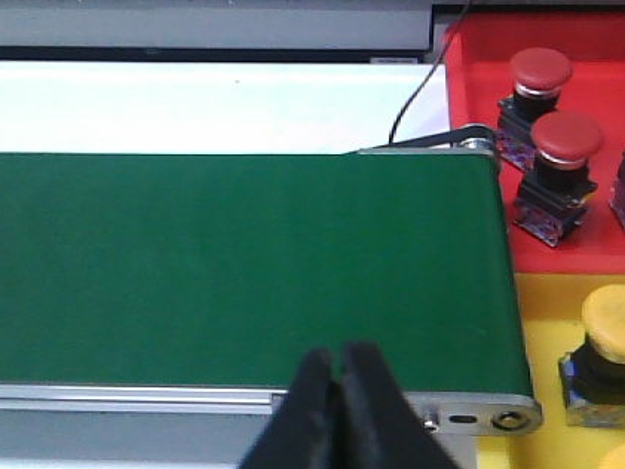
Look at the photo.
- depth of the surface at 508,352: 12.4 inches.
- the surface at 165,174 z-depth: 16.1 inches.
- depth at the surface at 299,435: 3.4 inches.
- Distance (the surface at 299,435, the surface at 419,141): 13.9 inches.
